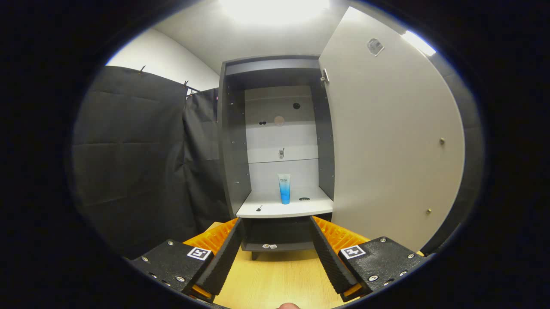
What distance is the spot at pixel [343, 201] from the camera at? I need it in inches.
13.9 inches
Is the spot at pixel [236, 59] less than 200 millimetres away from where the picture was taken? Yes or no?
No
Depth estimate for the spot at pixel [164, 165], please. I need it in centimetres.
76.7 centimetres
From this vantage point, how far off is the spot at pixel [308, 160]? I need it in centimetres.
64.8 centimetres
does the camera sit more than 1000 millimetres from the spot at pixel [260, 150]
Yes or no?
No
